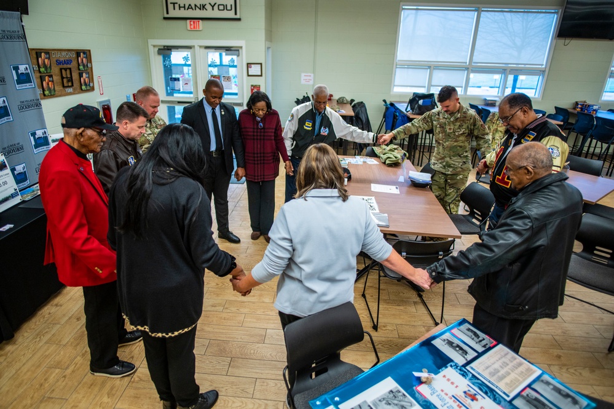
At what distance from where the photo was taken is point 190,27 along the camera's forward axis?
20.4 feet

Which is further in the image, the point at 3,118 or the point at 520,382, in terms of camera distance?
the point at 3,118

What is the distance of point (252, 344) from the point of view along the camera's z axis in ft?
8.30

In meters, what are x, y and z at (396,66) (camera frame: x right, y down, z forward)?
(1.94, -3.00, 7.68)

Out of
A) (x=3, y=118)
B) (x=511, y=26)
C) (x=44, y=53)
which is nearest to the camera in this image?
(x=3, y=118)

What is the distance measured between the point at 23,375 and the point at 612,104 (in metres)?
10.2

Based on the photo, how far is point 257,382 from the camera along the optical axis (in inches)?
87.9

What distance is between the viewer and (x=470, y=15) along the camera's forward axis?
731cm

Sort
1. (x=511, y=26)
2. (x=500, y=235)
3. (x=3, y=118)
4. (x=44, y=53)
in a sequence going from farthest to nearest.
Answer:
(x=511, y=26) → (x=44, y=53) → (x=3, y=118) → (x=500, y=235)

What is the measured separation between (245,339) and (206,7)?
572 cm

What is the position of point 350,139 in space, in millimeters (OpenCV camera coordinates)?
(492, -735, 4000)

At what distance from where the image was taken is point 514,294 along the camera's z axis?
68.4 inches

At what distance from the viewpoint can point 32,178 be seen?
3168 mm

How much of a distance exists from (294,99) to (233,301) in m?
5.87

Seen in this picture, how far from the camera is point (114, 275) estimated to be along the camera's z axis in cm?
197

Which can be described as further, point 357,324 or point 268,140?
point 268,140

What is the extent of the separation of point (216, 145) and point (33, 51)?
2050 mm

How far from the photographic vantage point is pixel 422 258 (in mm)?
2643

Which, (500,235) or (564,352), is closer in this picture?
(500,235)

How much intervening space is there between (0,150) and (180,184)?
2.41 metres

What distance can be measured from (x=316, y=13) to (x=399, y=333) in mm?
6721

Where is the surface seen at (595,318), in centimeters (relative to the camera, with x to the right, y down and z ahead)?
(241, 95, 296)

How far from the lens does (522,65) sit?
7.51 meters
